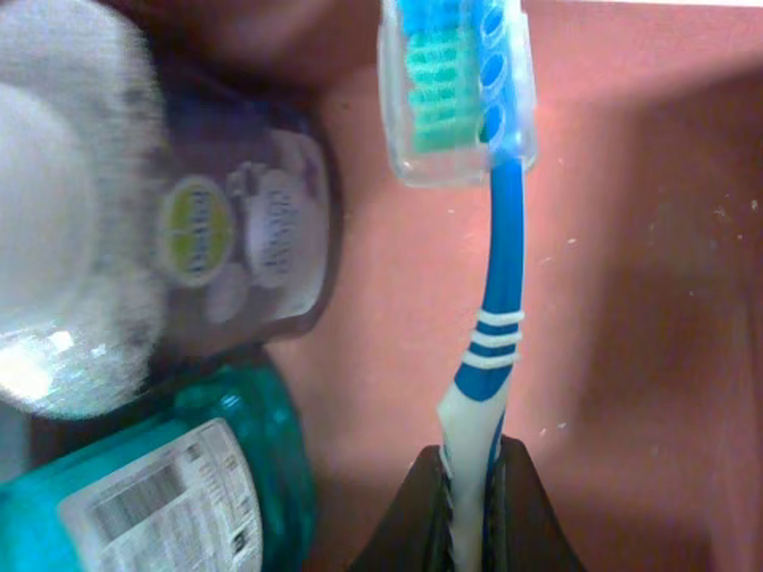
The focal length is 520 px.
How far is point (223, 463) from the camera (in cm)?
15.6
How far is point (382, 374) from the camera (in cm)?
19.5
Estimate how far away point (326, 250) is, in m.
0.175
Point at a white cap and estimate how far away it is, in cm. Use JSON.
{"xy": [21, 196], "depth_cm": 7.6}
